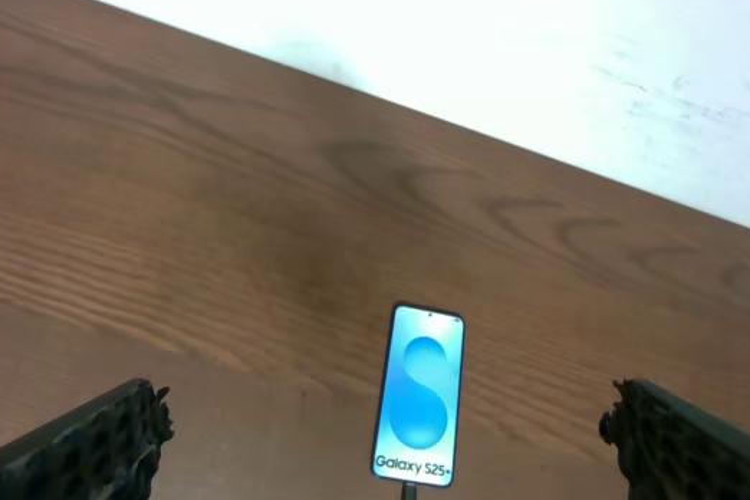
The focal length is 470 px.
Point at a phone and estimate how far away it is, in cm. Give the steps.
Pixel: (423, 375)
Edge pixels: (381, 390), (458, 399)
Size in pixels = √((458 - 381)² + (399 - 390)²) = 78 px
True size ≈ 7.5 cm
Distance = focal length × true size / size in pixels = 470 × 7.5 / 78 = 45.2 cm
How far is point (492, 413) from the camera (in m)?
0.46
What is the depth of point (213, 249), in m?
0.46
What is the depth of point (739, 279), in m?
0.61
